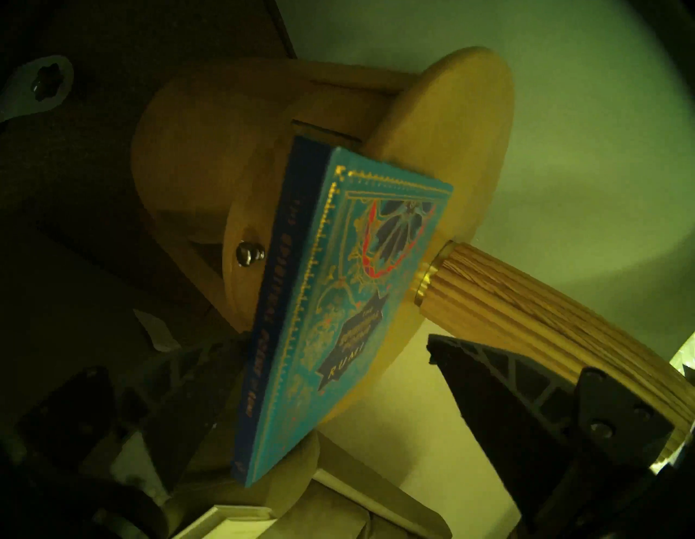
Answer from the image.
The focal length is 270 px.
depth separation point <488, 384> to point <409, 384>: 0.96 m
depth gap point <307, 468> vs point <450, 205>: 0.16 m
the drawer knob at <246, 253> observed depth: 0.19 m
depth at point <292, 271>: 0.09 m
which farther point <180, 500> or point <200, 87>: Point <200, 87>
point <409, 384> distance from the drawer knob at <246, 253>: 1.02 m
